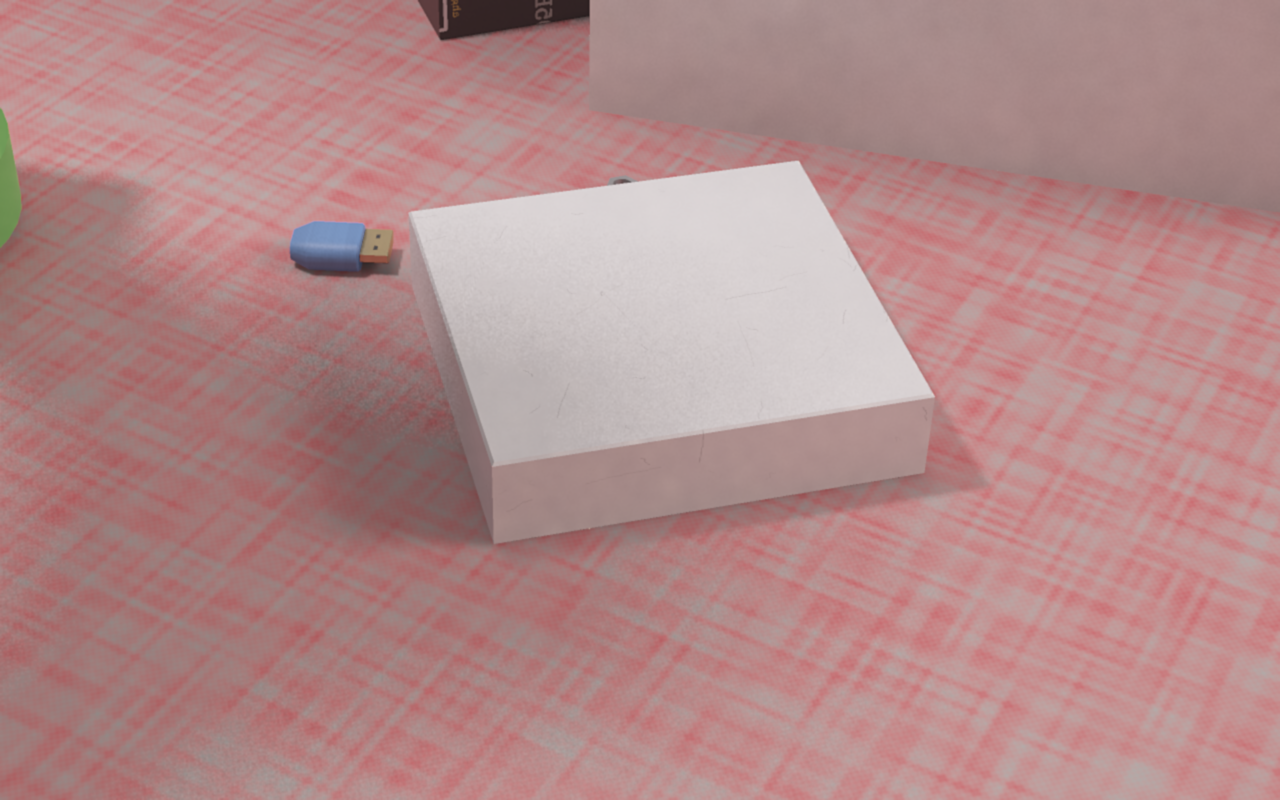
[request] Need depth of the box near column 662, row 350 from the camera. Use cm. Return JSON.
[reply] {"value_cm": 63.0}
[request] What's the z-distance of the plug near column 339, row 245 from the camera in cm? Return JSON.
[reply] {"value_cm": 69.8}
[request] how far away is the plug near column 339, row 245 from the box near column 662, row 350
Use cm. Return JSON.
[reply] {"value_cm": 12.6}
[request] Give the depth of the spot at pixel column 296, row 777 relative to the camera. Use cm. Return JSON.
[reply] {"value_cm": 54.5}
